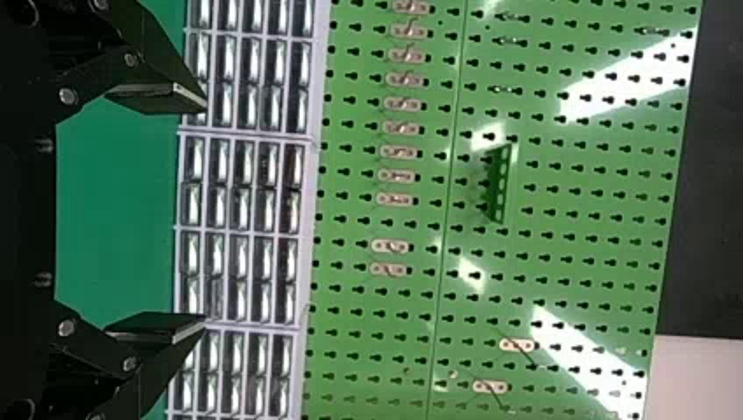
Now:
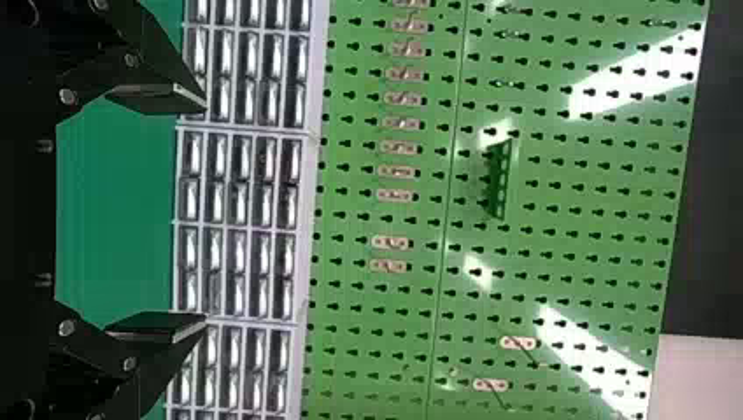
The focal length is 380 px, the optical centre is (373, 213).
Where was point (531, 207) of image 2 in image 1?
[529, 211]
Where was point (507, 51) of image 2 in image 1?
[505, 57]
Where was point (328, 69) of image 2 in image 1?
[329, 74]
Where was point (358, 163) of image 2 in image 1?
[358, 168]
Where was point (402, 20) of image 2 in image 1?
[402, 26]
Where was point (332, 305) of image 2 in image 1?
[332, 309]
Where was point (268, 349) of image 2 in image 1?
[271, 353]
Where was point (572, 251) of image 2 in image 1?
[569, 254]
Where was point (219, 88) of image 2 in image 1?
[222, 93]
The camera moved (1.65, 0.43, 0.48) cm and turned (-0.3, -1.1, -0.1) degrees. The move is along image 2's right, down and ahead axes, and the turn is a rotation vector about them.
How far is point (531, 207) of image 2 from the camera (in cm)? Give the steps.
In image 1: (529, 211)
Lens distortion: small
Without the rotation = (529, 211) rotated by (0.3, 1.1, 0.1) degrees = (538, 209)
Parallax in x = 538 - 531 = 7 px, too small to triangulate
Depth ≈ 80.7 cm
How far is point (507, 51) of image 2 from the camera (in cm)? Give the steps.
In image 1: (505, 57)
Lens distortion: small
Without the rotation = (505, 57) rotated by (0.3, 1.1, 0.1) degrees = (514, 54)
Parallax in x = 514 - 507 = 7 px, too small to triangulate
Depth ≈ 77.5 cm
